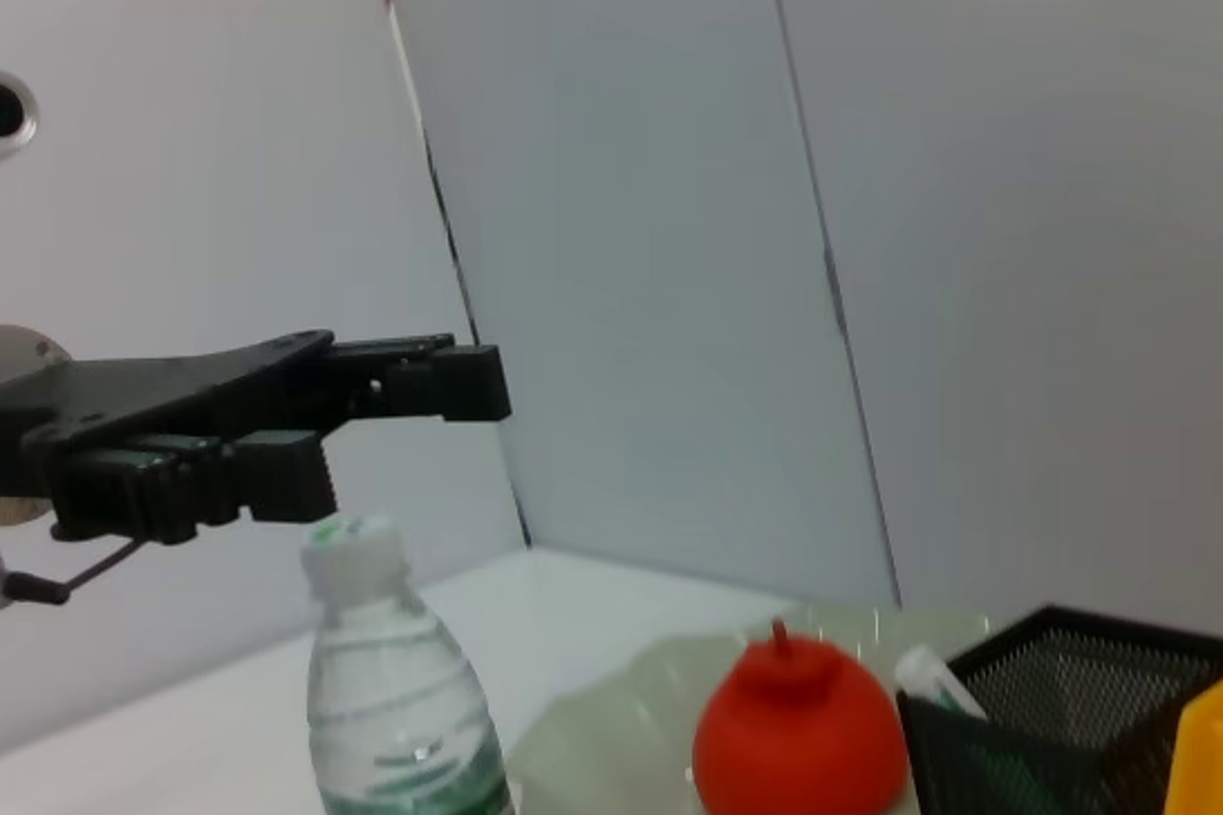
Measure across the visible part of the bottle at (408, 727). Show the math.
Actual span ≈ 5.7 cm
Edge pixels: (312, 751), (486, 708)
Apparent span = √((486 - 312)² + (751 - 708)²) = 179 px
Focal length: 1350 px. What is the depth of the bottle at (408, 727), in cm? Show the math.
Depth = focal length × actual span / apparent span = 1350 × 5.7 / 179 = 43.0 cm
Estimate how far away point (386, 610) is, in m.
0.449
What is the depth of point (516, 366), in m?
1.001
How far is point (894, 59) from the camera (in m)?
0.635
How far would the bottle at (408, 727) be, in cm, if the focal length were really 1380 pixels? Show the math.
Depth = focal length × actual span / apparent span = 1380 × 5.7 / 179 = 43.9 cm
